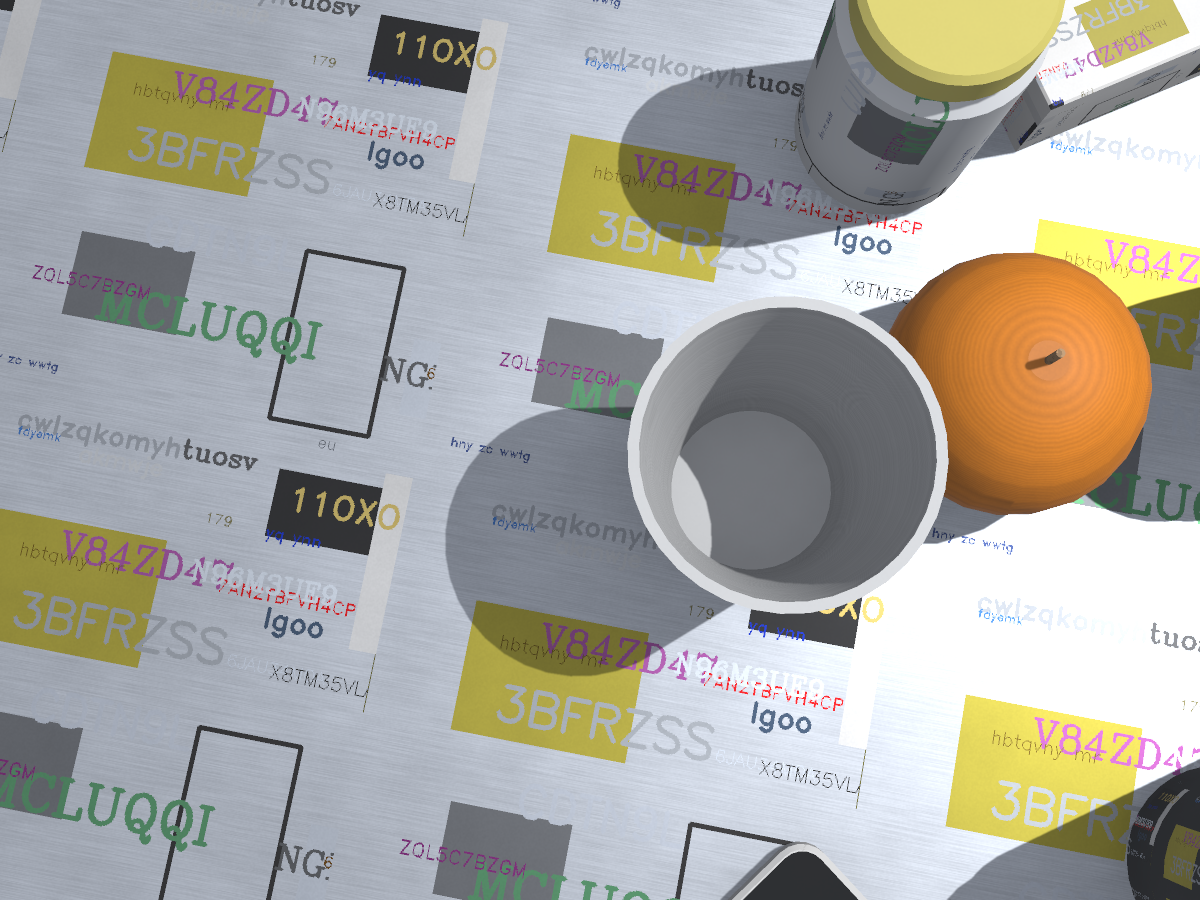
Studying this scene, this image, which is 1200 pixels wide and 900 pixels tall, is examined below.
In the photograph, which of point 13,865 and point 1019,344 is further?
point 13,865

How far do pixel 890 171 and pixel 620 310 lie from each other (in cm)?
10.0

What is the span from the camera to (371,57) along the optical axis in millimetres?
472

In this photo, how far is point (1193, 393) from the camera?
0.45 metres

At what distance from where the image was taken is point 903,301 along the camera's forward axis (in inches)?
18.06

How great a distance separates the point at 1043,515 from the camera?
44.9 centimetres

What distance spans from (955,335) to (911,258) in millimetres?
79

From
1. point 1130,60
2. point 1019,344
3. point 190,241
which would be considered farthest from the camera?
point 190,241

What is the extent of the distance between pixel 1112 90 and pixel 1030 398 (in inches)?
4.84

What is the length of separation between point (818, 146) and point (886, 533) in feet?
0.44

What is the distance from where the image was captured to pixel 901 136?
388 millimetres

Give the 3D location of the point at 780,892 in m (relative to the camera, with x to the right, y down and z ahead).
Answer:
(0.057, 0.139, 0.426)

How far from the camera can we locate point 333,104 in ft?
1.54

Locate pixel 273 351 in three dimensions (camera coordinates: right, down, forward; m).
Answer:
(-0.110, -0.033, 0.458)

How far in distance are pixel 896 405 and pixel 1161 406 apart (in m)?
0.13

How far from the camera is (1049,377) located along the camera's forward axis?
380mm

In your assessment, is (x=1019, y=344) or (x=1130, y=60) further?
(x=1130, y=60)

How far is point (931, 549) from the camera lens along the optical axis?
44.8 centimetres

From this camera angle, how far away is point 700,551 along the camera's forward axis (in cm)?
43.9

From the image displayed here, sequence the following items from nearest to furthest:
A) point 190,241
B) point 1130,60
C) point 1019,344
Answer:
point 1019,344
point 1130,60
point 190,241

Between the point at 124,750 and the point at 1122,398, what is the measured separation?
12.89 inches

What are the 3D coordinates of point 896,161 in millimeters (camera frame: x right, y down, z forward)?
(89, -86, 407)
